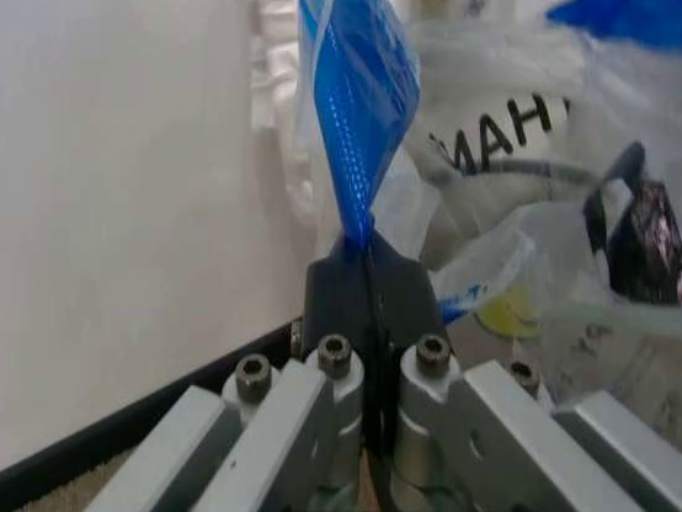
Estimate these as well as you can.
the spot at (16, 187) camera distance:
32.9 cm.
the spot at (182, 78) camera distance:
35.2 cm.
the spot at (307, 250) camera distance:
49.1 cm.
